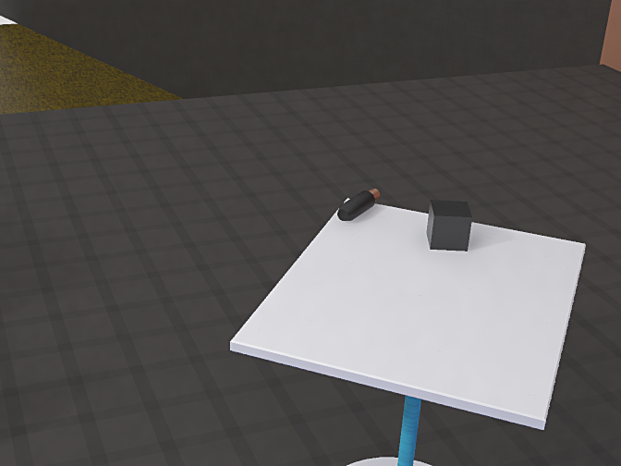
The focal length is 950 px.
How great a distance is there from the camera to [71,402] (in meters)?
0.846

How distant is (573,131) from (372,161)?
1.223 ft

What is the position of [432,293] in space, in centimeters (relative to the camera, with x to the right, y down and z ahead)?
(8.1, 4.0, 63.8)

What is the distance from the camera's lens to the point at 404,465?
70.7 cm

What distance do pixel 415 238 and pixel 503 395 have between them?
19.5 cm

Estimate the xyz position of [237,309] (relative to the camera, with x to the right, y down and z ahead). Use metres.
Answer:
(-0.078, 0.081, 1.004)

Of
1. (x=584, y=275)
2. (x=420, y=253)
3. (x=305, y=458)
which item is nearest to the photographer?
(x=420, y=253)

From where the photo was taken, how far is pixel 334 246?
692 millimetres

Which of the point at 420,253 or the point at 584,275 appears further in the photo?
the point at 584,275

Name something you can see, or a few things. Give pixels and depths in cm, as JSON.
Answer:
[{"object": "cube", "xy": [448, 225], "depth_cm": 68.6}, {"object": "plug", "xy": [358, 204], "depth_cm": 72.9}]

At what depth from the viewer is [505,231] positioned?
72.9 cm

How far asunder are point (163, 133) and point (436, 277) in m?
0.877

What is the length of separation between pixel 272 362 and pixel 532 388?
409 millimetres

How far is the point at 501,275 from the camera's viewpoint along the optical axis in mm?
666

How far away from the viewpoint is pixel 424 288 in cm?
64.3

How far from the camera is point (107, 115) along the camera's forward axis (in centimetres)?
151.8

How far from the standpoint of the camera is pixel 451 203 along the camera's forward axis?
2.306ft
